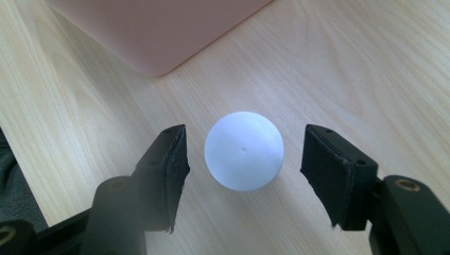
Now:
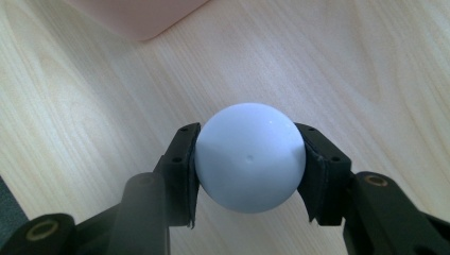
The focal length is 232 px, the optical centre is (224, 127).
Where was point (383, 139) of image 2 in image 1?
[371, 148]
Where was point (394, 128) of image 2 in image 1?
[379, 137]
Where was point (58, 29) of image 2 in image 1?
[92, 71]
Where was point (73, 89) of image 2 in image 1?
[100, 118]
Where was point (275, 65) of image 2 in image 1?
[268, 89]
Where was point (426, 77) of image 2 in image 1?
[400, 92]
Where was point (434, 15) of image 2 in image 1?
[397, 43]
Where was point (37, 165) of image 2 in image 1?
[65, 184]
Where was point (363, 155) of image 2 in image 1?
hidden
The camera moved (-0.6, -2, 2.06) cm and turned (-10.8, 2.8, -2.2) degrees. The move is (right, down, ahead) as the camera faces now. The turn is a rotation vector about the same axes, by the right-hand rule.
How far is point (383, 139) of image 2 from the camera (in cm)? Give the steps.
Same point in image 1: (371, 148)
Lens distortion: small
Corrected for the turn = (371, 148) rotated by (10.8, -2.8, 2.2) degrees = (355, 109)
Parallax in y = 109 − 139 = -30 px
Pixels from centre = 109 − 127 = -18 px
Depth = (focal length × move down − pixels from centre × move ahead) ÷ parallax = (232 × (-2) − (-18) × 2.06) ÷ (-30) = (-464 − (-37.08)) ÷ (-30) = -426.92 ÷ (-30) = 14.2 cm
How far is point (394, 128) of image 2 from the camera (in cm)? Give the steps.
Same point in image 1: (379, 137)
Lens distortion: small
Corrected for the turn = (379, 137) rotated by (10.8, -2.8, 2.2) degrees = (364, 99)
Parallax in x = 364 − 394 = -30 px
Pixels from centre = 364 − 224 = 140 px
Depth = (focal length × move right − pixels from centre × move ahead) ÷ parallax = (232 × (-0.6) − 140 × 2.06) ÷ (-30) = (-139.2 − 288.4) ÷ (-30) = -427.6 ÷ (-30) = 14.3 cm
